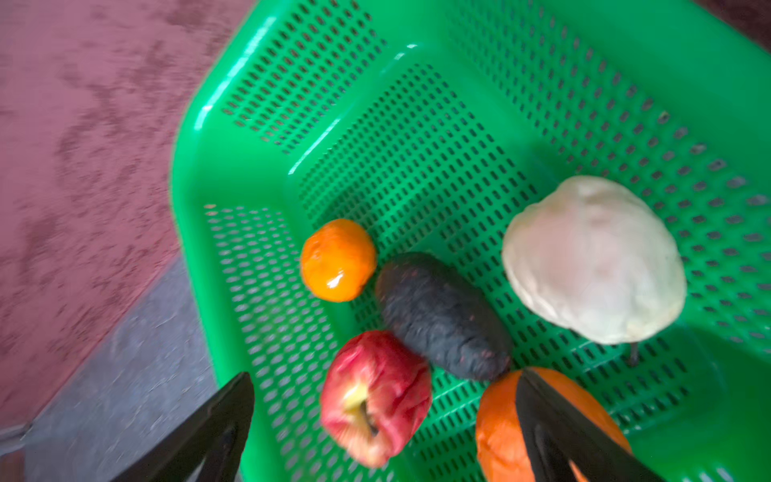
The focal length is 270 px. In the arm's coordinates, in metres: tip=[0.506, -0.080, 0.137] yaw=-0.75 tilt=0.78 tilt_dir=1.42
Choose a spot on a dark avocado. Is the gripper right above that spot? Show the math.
Dark avocado: at (440, 315)
Going straight down, the gripper lands at: (436, 345)
Gap right in the image ≈ 0.003 m
Gap up in the image ≈ 0.016 m
Image right, in the arm's axes = (cos(yaw), sin(yaw)) = (cos(-0.75), sin(-0.75)) = (0.732, -0.682)
Image up, in the arm's axes = (-sin(yaw), cos(yaw)) = (0.682, 0.732)
Move = gap right × image right + gap up × image up = 0.003 × (0.732, -0.682) + 0.016 × (0.682, 0.732) = (0.013, 0.010) m
Target = tip + move = (0.506, -0.080) + (0.013, 0.010) = (0.519, -0.070) m
Distance to move = √(0.013² + 0.010²) = 0.016 m
Lined up (within 0.02 m)? 0.016 < 0.02, so yes
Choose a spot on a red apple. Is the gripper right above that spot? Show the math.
Red apple: at (376, 394)
Going straight down, the gripper lands at: (436, 345)
Gap right in the image ≈ -0.030 m
Gap up in the image ≈ -0.024 m
Image right, in the arm's axes = (cos(yaw), sin(yaw)) = (cos(-0.75), sin(-0.75)) = (0.732, -0.682)
Image up, in the arm's axes = (-sin(yaw), cos(yaw)) = (0.682, 0.732)
Move = gap right × image right + gap up × image up = -0.030 × (0.732, -0.682) + (-0.024) × (0.682, 0.732) = (-0.038, 0.003) m
Target = tip + move = (0.506, -0.080) + (-0.038, 0.003) = (0.468, -0.077) m
Distance to move = √((-0.038)² + 0.003²) = 0.038 m
Lined up (within 0.02 m)? 0.038 ≥ 0.02, so no
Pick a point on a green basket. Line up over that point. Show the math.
Green basket: at (402, 116)
Going straight down, the gripper lands at: (436, 345)
Gap right in the image ≈ -0.035 m
Gap up in the image ≈ 0.164 m
Image right, in the arm's axes = (cos(yaw), sin(yaw)) = (cos(-0.75), sin(-0.75)) = (0.732, -0.682)
Image up, in the arm's axes = (-sin(yaw), cos(yaw)) = (0.682, 0.732)
Move = gap right × image right + gap up × image up = -0.035 × (0.732, -0.682) + 0.164 × (0.682, 0.732) = (0.086, 0.144) m
Target = tip + move = (0.506, -0.080) + (0.086, 0.144) = (0.592, 0.064) m
Distance to move = √(0.086² + 0.144²) = 0.168 m
Lined up to begin with (within 0.02 m)? 0.168 ≥ 0.02, so no
